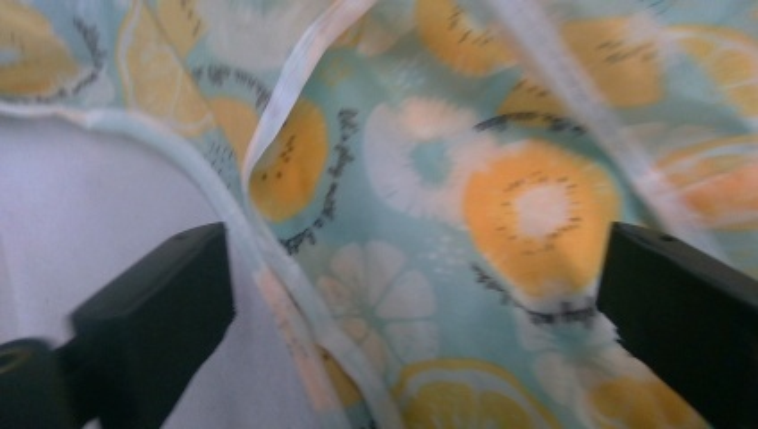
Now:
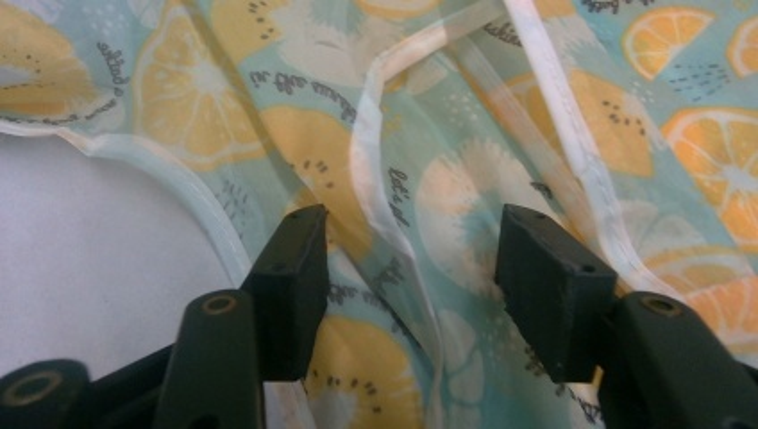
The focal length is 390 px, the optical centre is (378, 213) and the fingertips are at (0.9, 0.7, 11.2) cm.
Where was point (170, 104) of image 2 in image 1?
[157, 82]
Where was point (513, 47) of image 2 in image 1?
out of view
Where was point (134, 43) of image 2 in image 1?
[109, 19]
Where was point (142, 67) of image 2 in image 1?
[124, 44]
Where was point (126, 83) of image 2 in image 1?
[105, 56]
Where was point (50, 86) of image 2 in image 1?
[35, 65]
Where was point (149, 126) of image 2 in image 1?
[141, 101]
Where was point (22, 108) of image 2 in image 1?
[14, 87]
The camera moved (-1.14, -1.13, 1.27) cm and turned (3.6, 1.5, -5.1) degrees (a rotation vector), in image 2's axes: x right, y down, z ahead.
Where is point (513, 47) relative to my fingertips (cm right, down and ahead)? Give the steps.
In image 1: out of view, so can't triangulate
Depth ~ 10.7 cm
Right of the camera = (x - centre x) * depth / focal length = (513 - 378) * 10.7 / 390 = 3.7 cm
Down from the camera = (y - centre y) * depth / focal length = (47 - 213) * 10.7 / 390 = -4.6 cm
From the fingertips = (right, down, depth) - fingertips = (3.7, -4.6, 10.7) - (0.9, 0.7, 11.2) = (2.8, -5.3, -0.5) cm
Between the fingers? no
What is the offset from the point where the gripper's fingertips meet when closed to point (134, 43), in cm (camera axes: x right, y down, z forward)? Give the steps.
In image 1: (109, 19)
Lens distortion: small, but the point shifts too little to triangulate reliably
Depth ~ 12.3 cm
Right of the camera = (x - centre x) * depth / focal length = (134 - 378) * 12.3 / 390 = -7.7 cm
Down from the camera = (y - centre y) * depth / focal length = (43 - 213) * 12.3 / 390 = -5.4 cm
From the fingertips = (right, down, depth) - fingertips = (-7.7, -5.4, 12.3) - (0.9, 0.7, 11.2) = (-8.6, -6.1, 1.1) cm
Between the fingers? no
